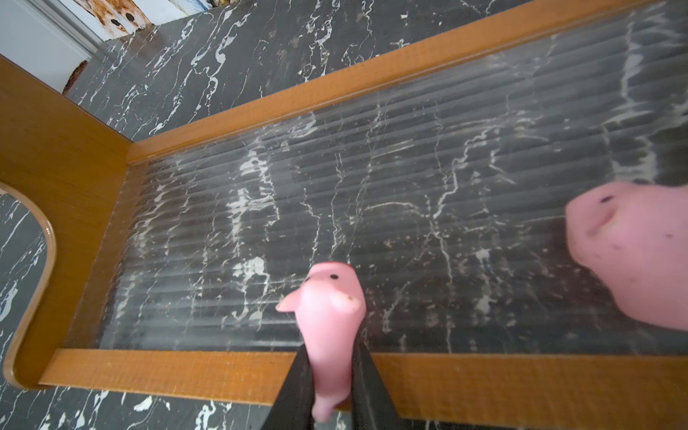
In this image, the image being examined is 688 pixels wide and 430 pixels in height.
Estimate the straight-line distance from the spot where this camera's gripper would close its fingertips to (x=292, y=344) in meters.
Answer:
0.045

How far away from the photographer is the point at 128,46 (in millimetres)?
393

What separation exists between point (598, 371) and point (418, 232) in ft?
0.252

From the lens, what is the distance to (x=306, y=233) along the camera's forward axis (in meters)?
0.154

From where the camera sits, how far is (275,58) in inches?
9.51

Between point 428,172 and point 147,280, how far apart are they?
21.5 centimetres

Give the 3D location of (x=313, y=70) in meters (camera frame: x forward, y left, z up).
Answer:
(0.215, 0.019, 0.123)

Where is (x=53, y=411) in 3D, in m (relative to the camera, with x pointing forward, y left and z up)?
(0.172, 0.201, -0.129)

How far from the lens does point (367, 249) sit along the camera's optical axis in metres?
0.137

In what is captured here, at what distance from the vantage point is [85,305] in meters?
0.179

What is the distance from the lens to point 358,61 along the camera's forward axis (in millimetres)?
199

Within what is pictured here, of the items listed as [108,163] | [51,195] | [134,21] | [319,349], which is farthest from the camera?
[134,21]

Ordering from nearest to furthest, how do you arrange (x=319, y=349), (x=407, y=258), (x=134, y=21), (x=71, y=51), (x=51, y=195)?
(x=319, y=349), (x=407, y=258), (x=51, y=195), (x=134, y=21), (x=71, y=51)

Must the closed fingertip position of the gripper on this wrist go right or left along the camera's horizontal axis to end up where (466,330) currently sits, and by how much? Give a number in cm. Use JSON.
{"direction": "right", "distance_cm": 6.0}

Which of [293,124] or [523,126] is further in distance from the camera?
[293,124]

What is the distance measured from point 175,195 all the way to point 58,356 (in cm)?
12.4

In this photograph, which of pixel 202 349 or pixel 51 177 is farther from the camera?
pixel 51 177

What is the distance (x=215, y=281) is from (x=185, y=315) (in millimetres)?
28

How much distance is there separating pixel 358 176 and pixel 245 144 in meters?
0.105

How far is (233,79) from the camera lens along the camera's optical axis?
0.251 meters

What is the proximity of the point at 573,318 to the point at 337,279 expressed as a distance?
99mm

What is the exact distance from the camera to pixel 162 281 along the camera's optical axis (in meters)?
0.179

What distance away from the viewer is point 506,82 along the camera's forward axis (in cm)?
14.5

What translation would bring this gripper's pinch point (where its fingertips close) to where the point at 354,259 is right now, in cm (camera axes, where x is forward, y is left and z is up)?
(4.2, -1.1, 2.8)

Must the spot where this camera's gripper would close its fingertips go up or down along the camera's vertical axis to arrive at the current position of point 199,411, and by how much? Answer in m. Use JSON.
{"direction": "down", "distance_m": 0.053}

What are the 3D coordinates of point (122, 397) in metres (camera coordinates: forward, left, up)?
(0.157, 0.139, -0.110)

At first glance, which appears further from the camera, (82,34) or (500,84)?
(82,34)
